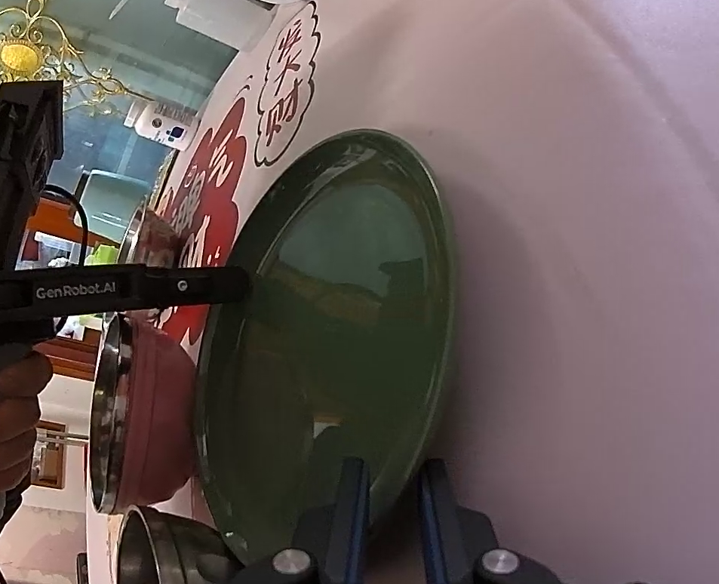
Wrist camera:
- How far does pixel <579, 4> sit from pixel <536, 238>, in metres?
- 0.096 metres
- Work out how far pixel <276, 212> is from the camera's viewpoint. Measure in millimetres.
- 217 millimetres
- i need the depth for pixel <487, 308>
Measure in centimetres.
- 12.8 centimetres
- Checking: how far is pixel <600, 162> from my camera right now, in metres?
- 0.111 metres
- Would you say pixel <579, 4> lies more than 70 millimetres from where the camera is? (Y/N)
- Y
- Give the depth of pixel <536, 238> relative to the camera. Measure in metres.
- 0.121 metres
